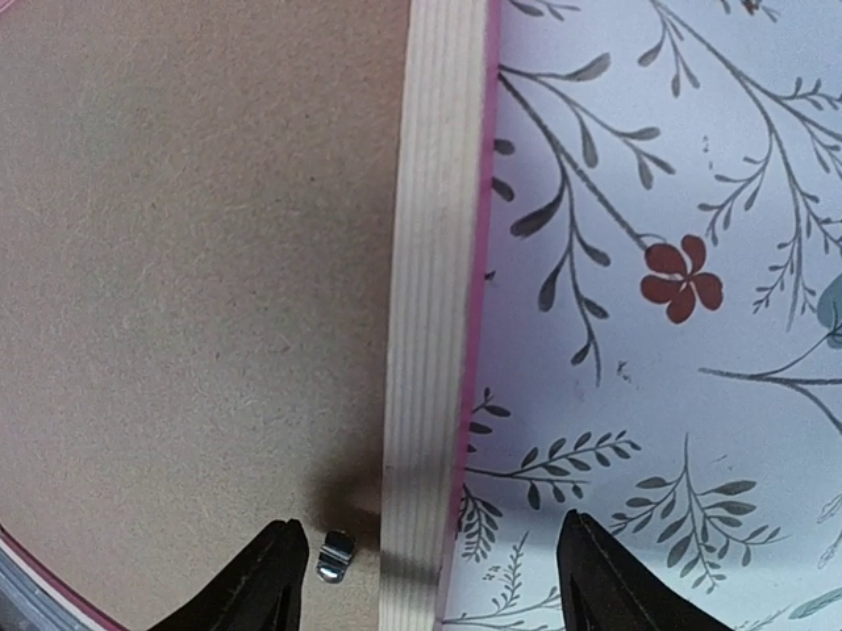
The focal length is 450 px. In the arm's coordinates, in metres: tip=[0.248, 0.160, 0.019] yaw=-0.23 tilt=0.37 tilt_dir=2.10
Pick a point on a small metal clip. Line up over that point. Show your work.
Small metal clip: pixel (337, 548)
Going straight down, the gripper lands at: (429, 542)
Offset right in the picture: about -0.023 m
Offset up in the picture: about -0.006 m
Picture right, in the arm's axes = (cos(yaw), sin(yaw)) = (cos(-0.23), sin(-0.23)) = (0.974, -0.228)
Picture up, in the arm's axes = (-sin(yaw), cos(yaw)) = (0.228, 0.974)
Move = offset right * picture right + offset up * picture up = -0.023 * (0.974, -0.228) + (-0.006) * (0.228, 0.974) = (-0.024, -0.001) m
New position = tip + move = (0.248, 0.160) + (-0.024, -0.001) = (0.224, 0.159) m
Length of the move = sqrt((-0.024)^2 + (-0.001)^2) = 0.024 m
Lined up to begin with (within 0.02 m)? 0.024 >= 0.02, so no
